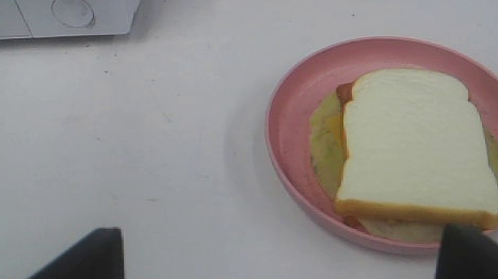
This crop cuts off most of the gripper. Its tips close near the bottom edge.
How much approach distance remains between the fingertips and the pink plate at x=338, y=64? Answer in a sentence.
The along-axis distance from the fingertips to the pink plate at x=338, y=64 works out to 37.0 cm.
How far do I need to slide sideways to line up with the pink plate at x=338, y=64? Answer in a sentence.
Compared with the fingertips, the pink plate at x=338, y=64 sits off to the side by 6.1 cm right.
